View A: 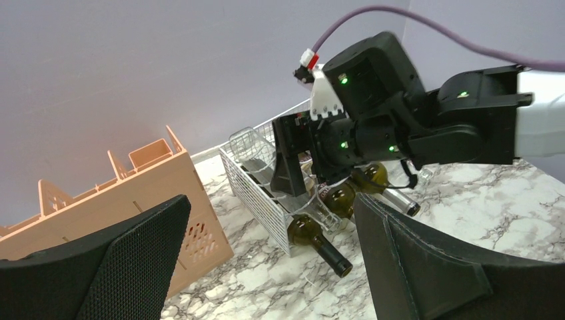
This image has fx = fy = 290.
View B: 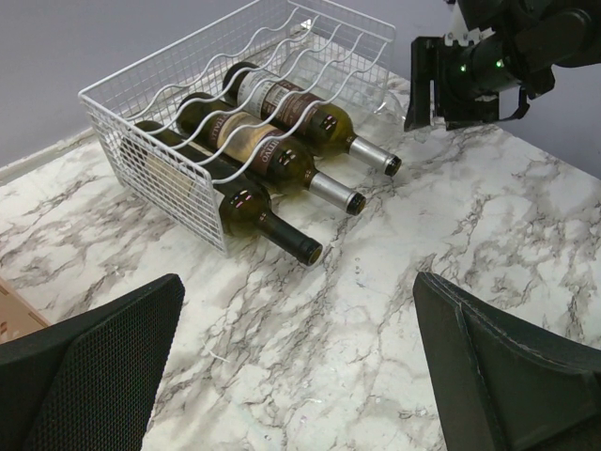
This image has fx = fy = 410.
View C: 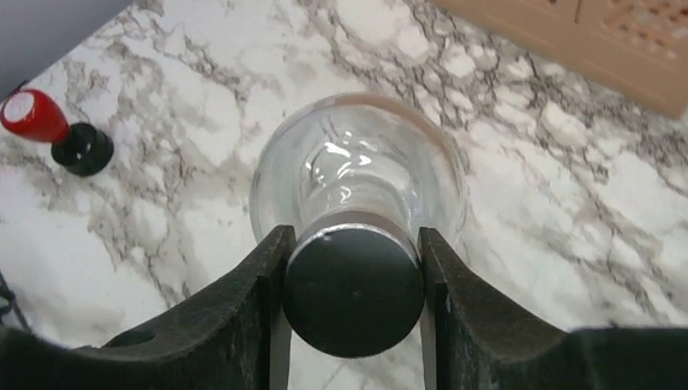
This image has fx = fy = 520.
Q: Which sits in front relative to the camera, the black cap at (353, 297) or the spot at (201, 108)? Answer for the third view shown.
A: Pretty sure it's the black cap at (353, 297).
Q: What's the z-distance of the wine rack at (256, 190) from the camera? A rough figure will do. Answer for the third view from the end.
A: Its depth is about 48 cm.
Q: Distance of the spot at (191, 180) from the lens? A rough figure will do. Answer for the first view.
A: Roughly 38 cm from the viewpoint.
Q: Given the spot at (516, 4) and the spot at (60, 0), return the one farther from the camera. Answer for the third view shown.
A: The spot at (60, 0), by depth.
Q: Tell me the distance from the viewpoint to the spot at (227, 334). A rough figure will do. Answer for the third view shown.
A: It's roughly 8 cm from the lens.
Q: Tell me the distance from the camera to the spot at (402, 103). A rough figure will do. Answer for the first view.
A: Its depth is about 25 cm.
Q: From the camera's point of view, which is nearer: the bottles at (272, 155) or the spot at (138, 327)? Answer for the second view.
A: The spot at (138, 327) is closer.
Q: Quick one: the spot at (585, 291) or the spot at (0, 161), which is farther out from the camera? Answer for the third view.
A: The spot at (0, 161) is the more distant one.
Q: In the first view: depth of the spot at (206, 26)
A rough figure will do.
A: 58 cm, roughly.
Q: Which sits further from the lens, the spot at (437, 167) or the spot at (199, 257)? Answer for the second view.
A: The spot at (437, 167) lies farther out.
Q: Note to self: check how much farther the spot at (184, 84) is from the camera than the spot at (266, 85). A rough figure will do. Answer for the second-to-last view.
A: Depth difference is 14 cm.
